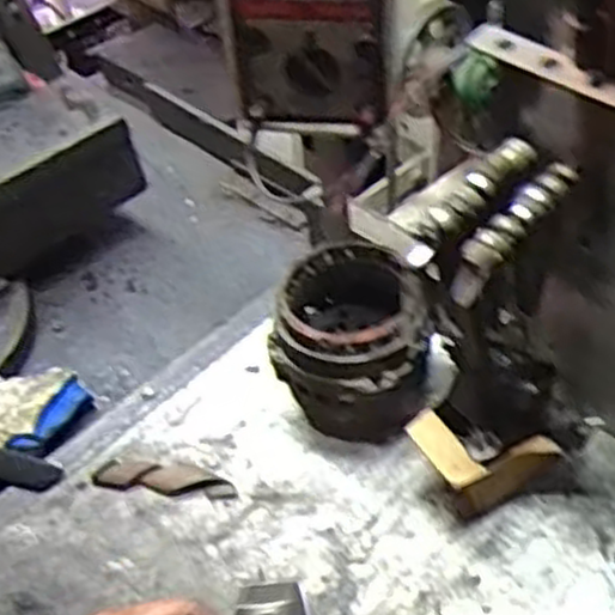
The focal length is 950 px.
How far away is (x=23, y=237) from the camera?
0.921m

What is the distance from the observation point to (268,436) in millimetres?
822

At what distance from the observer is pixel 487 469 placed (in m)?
0.699

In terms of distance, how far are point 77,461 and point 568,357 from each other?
1.401ft

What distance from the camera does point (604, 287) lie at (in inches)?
27.19

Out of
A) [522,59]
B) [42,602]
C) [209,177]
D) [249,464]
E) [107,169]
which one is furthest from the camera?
[209,177]

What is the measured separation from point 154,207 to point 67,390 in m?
0.301

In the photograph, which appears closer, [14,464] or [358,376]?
[358,376]

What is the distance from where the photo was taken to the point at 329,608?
70.4 centimetres

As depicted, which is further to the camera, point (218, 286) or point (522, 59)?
point (218, 286)

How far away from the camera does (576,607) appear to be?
2.236ft

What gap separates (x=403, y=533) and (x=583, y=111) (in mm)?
353

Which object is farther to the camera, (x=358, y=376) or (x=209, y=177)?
(x=209, y=177)

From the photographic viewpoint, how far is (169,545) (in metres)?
0.754

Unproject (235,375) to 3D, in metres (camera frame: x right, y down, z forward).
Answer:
(-0.064, 0.062, 0.866)

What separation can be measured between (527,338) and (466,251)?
0.234m

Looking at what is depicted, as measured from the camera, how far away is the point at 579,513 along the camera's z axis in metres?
0.736

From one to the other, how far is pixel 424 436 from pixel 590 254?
0.188 m

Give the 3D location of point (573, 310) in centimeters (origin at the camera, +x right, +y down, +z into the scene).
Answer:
(21.6, 0.2, 75.0)

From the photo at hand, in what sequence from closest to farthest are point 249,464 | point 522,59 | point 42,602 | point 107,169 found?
point 522,59, point 42,602, point 249,464, point 107,169

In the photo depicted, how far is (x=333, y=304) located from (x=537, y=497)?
0.802ft

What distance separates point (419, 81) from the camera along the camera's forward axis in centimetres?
105.2

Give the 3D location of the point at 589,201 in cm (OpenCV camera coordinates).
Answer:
(19.7, -7.4, 65.0)
